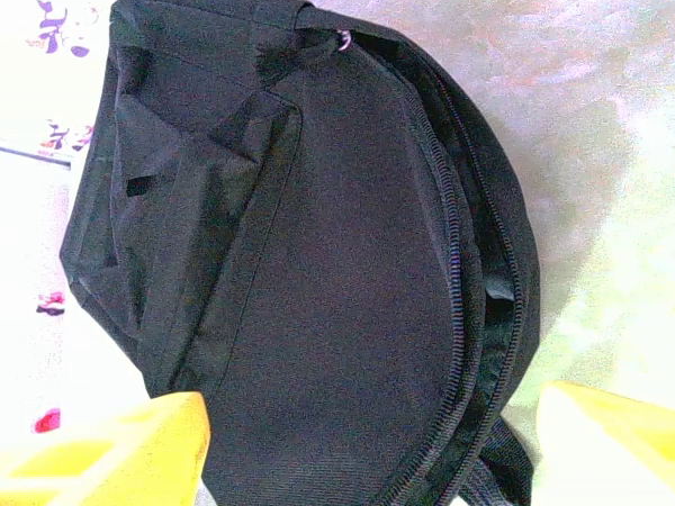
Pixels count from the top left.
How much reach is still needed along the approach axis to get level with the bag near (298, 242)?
Approx. 0.159 m.
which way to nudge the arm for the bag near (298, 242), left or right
My answer: left.
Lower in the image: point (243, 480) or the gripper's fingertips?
In the image, point (243, 480) appears lower than the gripper's fingertips.
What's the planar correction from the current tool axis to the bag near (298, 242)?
It's 0.039 m left and 0.037 m down in the gripper's frame.
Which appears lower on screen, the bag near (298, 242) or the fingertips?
The fingertips are lower in the frame.
